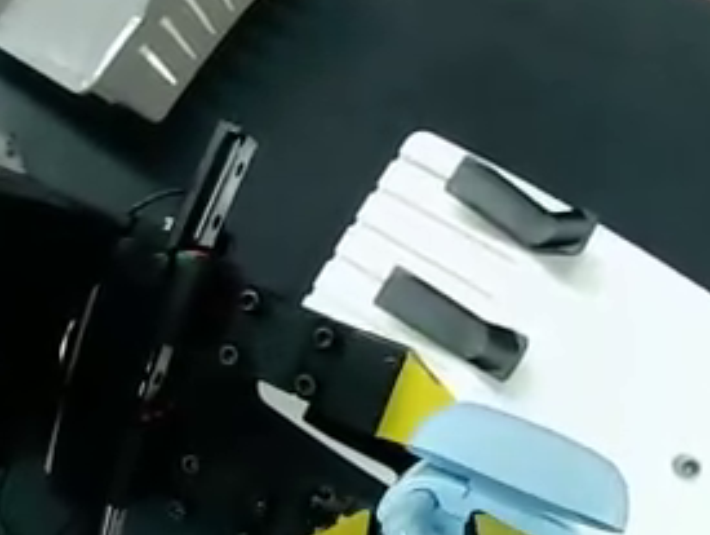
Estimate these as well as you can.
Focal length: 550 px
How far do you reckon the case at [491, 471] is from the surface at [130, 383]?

90 mm.

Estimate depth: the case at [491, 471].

100 mm.

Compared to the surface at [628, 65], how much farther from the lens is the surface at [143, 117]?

53 mm.

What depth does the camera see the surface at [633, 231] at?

246 mm.

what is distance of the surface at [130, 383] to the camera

128 mm.

